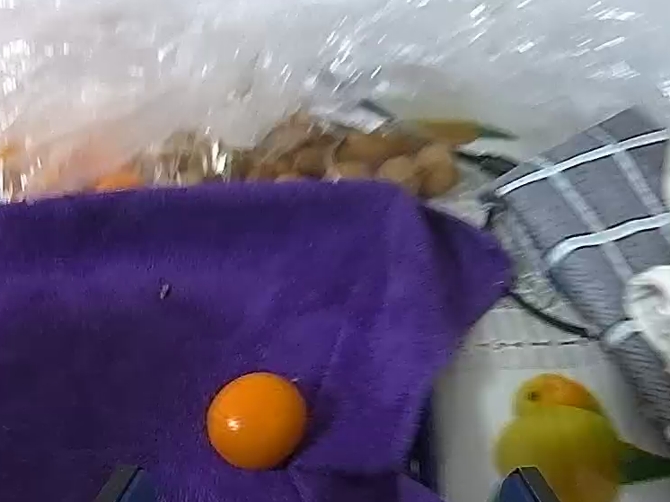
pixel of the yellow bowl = Not in the image.
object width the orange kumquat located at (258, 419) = 3 centimetres.
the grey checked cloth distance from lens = 20 centimetres.
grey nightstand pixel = Can't see any grey nightstand.
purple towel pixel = (101, 330)
